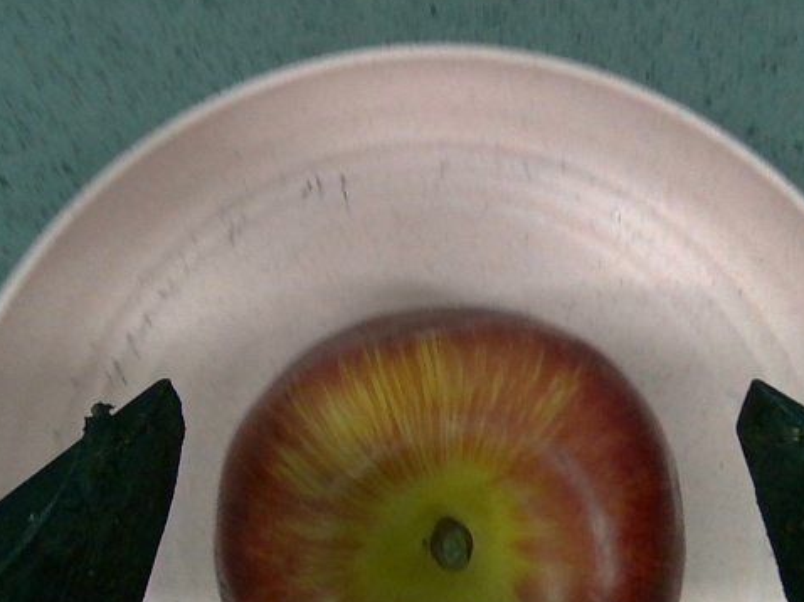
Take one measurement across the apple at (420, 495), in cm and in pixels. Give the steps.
Physical size ≈ 6.8 cm
Edge pixels: (221, 495), (671, 495)
Apparent size = 671 - 221 = 450 px
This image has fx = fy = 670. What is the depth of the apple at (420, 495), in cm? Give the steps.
Depth = focal length · physical size / apparent size = 670 · 6.8 / 450 = 10.1 cm
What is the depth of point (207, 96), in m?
0.20
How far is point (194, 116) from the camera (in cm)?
16.0
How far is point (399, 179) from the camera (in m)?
0.18
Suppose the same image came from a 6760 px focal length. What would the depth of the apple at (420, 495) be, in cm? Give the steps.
Depth = focal length · physical size / apparent size = 6760 · 6.8 / 450 = 102.2 cm
